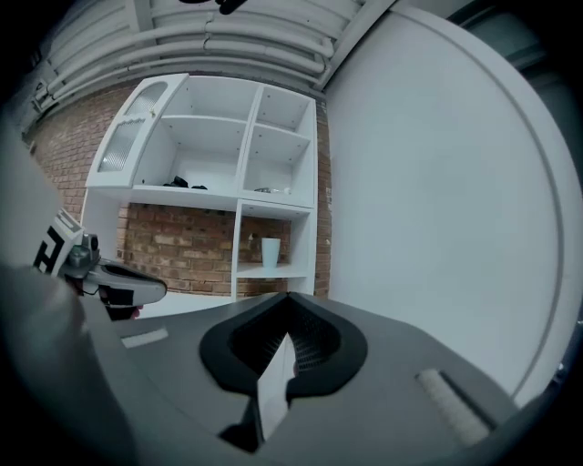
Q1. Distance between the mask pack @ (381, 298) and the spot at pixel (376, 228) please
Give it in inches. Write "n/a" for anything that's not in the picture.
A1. n/a

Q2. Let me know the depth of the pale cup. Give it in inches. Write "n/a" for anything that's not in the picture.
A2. Roughly 21.4 in from the viewpoint.

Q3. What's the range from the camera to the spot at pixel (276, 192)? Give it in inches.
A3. About 22.2 in from the camera.

